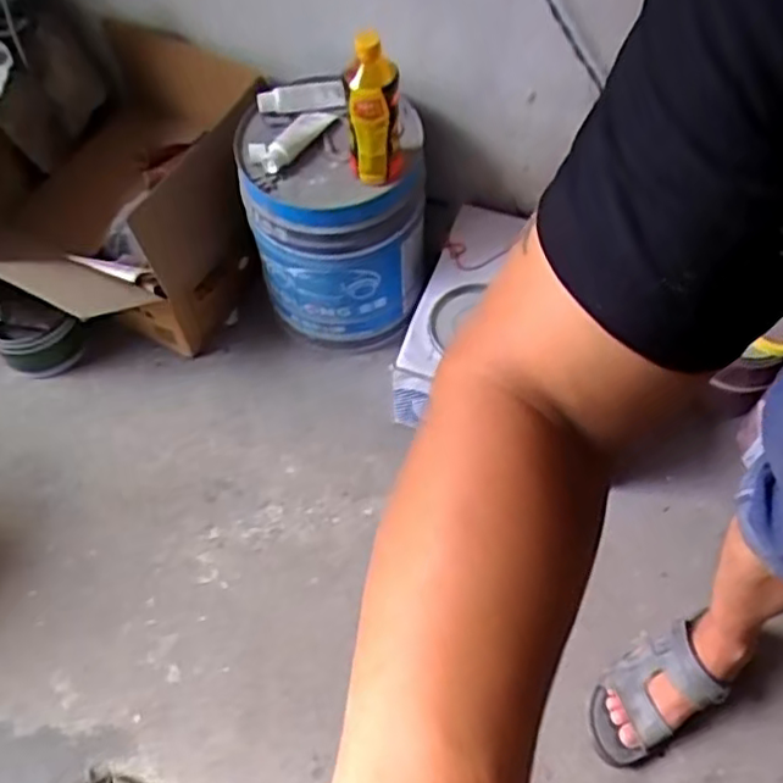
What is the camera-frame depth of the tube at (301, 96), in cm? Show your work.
Edges: (257, 103), (345, 93)
Real size across the line of sight ≈ 11.9 cm
Size in pixels = √((345 − 257)² + (103 − 93)²) = 89 px
Focal length ≈ 770 px
Distance from the camera = focal length × real size / size in pixels = 770 × 11.9 / 89 = 103.0 cm
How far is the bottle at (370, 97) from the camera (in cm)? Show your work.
Edges: (375, 30), (366, 184)
Real size across the line of sight ≈ 18.4 cm
Size in pixels = √((375 − 366)² + (184 − 30)²) = 154 px
Distance from the camera = focal length × real size / size in pixels = 770 × 18.4 / 154 = 92.0 cm
